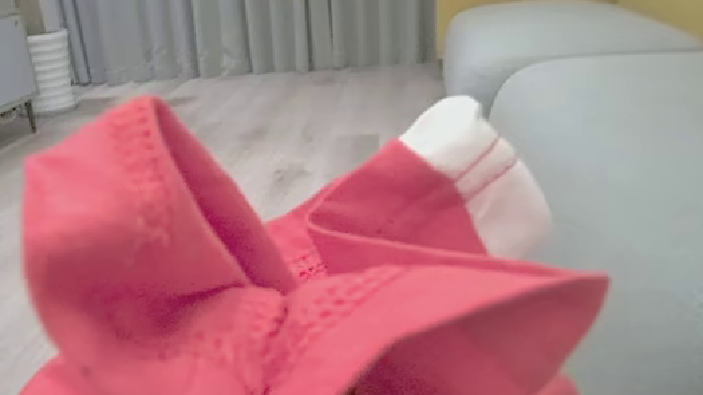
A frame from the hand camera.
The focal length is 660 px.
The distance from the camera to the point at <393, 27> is 368 centimeters.
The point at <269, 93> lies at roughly 322 centimeters from the camera.
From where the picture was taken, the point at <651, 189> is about 78 centimeters away.
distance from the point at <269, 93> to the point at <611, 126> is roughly 239 centimeters
